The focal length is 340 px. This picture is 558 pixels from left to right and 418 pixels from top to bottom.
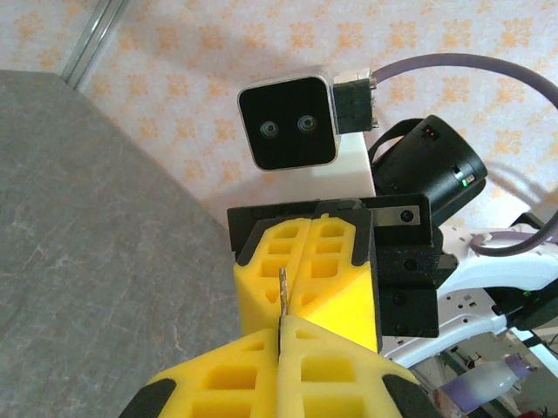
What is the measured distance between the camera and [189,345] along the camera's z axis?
0.493 metres

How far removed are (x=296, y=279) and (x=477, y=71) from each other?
2.260 ft

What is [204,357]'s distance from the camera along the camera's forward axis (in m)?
0.073

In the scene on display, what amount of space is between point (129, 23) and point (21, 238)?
1.720ft

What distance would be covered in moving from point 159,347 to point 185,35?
605 millimetres

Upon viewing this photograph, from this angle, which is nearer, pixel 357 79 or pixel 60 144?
pixel 357 79

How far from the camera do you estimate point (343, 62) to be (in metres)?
0.663

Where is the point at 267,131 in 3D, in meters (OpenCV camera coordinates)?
(-0.003, -0.036, 0.159)

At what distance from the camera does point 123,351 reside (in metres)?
0.419

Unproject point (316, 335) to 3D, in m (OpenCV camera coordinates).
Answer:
(0.010, 0.029, 0.078)

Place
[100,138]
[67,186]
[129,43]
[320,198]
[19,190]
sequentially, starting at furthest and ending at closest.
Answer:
[129,43] → [100,138] → [67,186] → [19,190] → [320,198]

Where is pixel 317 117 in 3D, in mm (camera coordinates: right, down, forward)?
(19, -41, 151)

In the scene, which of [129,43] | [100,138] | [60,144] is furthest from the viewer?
[129,43]

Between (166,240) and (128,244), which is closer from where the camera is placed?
(128,244)

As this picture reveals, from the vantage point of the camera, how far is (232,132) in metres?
0.754

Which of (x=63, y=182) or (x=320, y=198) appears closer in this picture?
(x=320, y=198)

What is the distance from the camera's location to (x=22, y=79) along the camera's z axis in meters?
0.649

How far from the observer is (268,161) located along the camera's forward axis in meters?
0.166

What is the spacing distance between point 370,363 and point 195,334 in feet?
1.618

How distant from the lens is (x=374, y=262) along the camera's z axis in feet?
0.423

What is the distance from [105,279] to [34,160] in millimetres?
233

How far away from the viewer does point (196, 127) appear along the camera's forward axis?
76.8 centimetres

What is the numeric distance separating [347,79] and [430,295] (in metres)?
0.106
